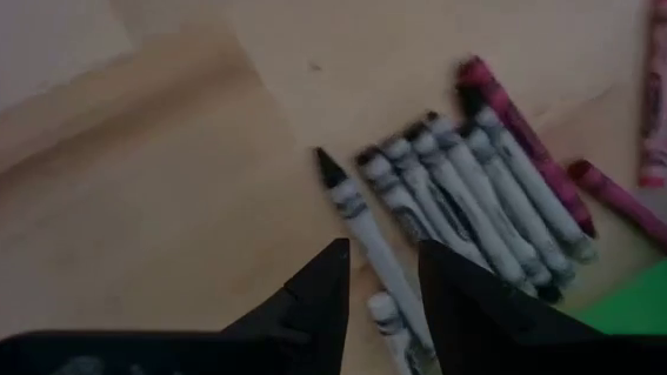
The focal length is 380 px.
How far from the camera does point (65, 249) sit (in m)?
0.11

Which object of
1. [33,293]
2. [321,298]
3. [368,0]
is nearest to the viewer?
[321,298]

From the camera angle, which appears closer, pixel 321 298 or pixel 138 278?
pixel 321 298

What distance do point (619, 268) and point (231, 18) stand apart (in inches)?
7.29

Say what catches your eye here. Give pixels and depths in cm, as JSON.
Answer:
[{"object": "grey crayon", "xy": [355, 206], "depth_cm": 12.5}]

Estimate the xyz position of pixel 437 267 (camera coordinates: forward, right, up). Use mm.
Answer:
(86, 24, -18)

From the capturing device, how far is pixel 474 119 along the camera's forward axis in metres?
0.14

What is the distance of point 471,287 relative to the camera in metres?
0.07

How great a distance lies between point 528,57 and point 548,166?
43 mm

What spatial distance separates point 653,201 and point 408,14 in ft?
0.47

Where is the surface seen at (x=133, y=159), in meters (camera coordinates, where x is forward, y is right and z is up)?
(0.111, -0.057, 0.008)

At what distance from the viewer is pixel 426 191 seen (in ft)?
0.42

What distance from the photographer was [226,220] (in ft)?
0.39

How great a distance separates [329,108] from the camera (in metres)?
0.12

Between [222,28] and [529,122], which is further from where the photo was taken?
[529,122]

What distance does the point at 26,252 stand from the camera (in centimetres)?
10.5

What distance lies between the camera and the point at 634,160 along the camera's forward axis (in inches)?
6.36

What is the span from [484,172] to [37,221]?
13.8 cm
